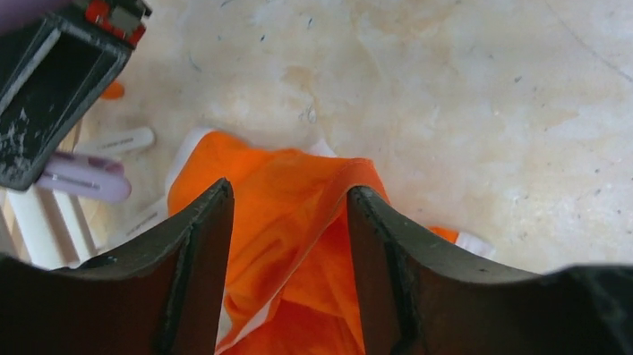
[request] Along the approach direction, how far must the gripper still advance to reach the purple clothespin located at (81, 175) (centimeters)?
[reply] 1.9 cm
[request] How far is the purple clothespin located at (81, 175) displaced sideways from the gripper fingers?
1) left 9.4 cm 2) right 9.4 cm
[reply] 1
